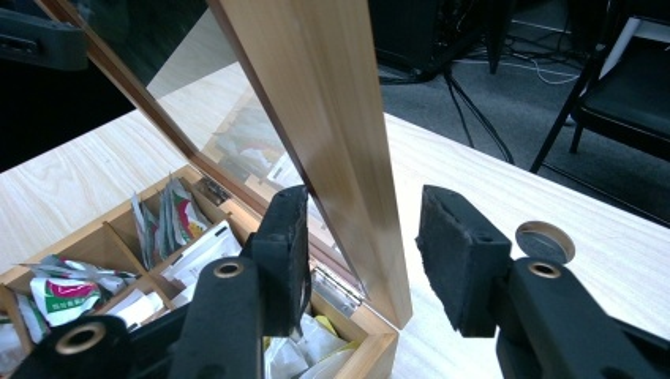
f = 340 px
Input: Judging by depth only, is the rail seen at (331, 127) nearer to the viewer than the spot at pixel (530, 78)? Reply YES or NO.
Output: YES
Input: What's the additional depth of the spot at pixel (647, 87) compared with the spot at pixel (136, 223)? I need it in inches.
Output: Estimated 23.0 inches.
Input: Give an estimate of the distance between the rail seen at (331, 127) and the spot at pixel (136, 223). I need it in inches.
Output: 9.9 inches
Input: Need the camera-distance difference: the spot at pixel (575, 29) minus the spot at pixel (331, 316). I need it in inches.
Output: The spot at pixel (575, 29) is 60.0 inches farther back.
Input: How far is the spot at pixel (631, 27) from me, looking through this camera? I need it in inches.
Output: That's 54.0 inches.
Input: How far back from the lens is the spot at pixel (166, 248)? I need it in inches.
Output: Depth: 9.7 inches.
